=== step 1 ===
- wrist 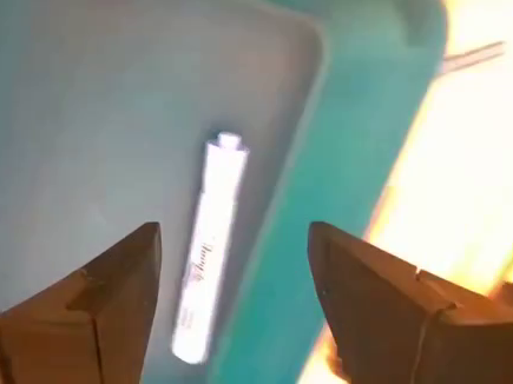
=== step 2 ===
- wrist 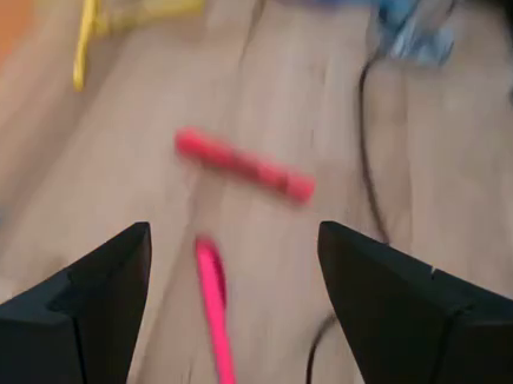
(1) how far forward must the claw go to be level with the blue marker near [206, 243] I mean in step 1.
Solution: approximately 0.080 metres
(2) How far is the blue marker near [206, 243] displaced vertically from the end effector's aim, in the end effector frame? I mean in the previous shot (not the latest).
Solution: down by 0.046 metres
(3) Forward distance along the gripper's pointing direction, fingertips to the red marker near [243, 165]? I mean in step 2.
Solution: approximately 0.202 metres
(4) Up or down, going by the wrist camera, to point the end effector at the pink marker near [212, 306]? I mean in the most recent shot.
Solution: down
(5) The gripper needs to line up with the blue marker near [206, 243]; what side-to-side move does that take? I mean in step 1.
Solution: left by 0.009 metres
